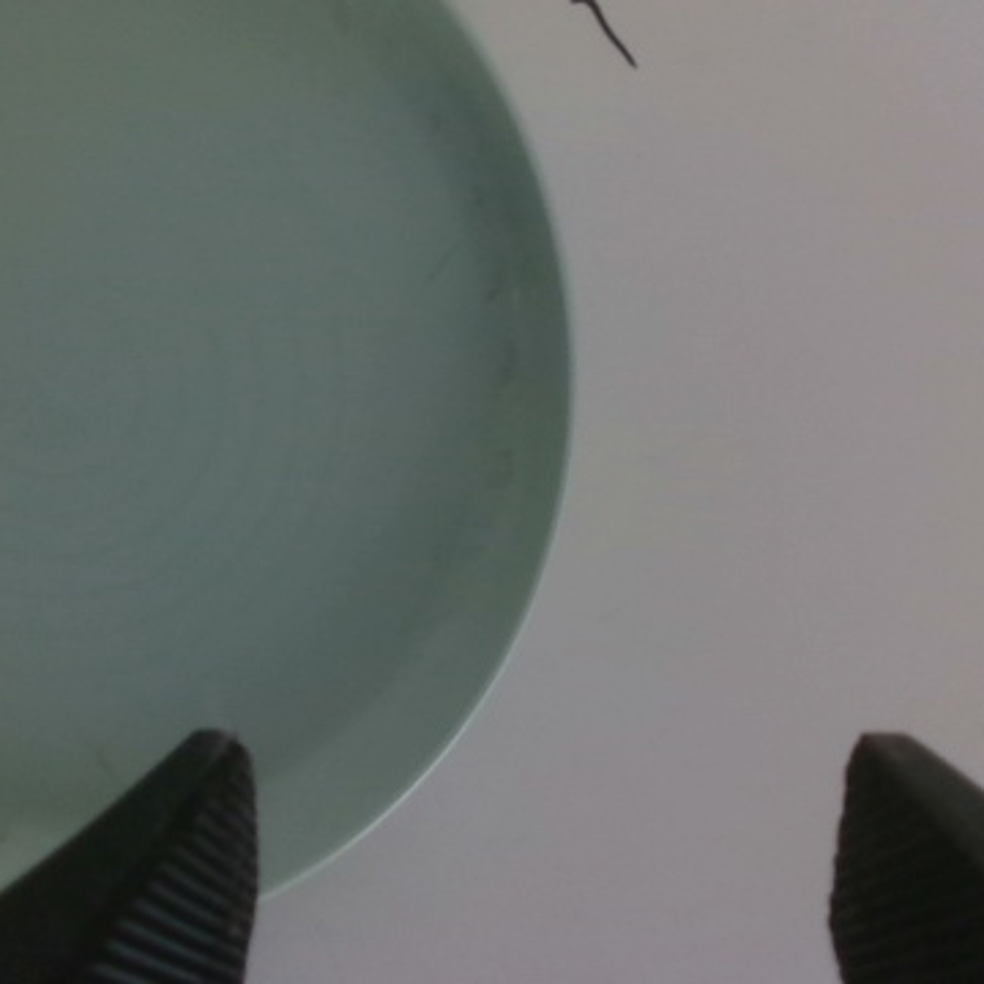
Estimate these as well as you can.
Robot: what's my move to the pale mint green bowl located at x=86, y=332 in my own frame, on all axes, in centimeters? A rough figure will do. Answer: Left by 8 cm; up by 2 cm; forward by 12 cm
